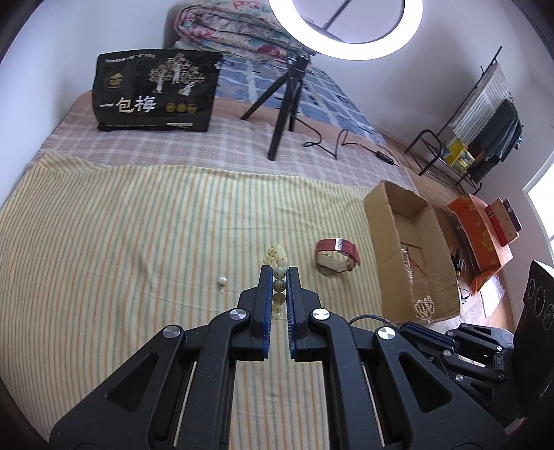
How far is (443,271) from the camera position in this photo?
32.0 cm

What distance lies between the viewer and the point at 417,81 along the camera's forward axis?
1303 mm

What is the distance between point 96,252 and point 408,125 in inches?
94.28

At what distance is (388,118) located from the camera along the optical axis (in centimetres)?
167.8

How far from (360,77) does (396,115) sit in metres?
0.572

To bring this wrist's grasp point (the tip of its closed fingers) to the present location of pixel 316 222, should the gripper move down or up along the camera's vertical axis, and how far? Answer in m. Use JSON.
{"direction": "up", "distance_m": 0.028}

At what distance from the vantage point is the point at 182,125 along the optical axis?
33.1 cm

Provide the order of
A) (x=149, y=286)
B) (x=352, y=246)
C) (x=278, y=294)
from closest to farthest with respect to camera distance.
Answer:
(x=278, y=294) < (x=149, y=286) < (x=352, y=246)

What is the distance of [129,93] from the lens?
248 millimetres

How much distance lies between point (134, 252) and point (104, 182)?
0.122 metres

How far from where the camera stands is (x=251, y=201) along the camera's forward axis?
0.302m

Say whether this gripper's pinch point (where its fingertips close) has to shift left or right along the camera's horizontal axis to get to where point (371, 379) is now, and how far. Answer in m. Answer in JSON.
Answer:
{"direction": "right", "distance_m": 0.034}

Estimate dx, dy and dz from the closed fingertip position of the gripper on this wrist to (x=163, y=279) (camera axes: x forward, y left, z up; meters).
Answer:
(0.067, 0.122, -0.030)

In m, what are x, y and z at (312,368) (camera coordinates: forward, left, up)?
(0.197, -0.039, -0.170)

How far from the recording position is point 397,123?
1.715 meters

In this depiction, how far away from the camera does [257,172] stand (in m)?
0.342

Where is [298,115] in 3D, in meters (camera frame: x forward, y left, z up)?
(0.530, -0.056, 0.280)

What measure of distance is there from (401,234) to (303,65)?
37.2 cm

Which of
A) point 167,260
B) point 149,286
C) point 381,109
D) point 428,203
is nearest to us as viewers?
point 149,286

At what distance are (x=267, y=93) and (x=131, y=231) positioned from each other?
34.5 cm

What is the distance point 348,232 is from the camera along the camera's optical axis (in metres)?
0.335

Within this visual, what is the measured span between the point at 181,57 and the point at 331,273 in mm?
410

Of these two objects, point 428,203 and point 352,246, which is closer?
point 352,246

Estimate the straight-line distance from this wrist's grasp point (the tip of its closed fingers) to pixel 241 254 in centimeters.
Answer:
12.7

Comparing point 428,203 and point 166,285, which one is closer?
point 166,285

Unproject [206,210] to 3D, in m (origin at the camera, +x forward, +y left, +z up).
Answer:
(0.265, 0.092, 0.010)

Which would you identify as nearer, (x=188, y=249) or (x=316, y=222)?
(x=188, y=249)
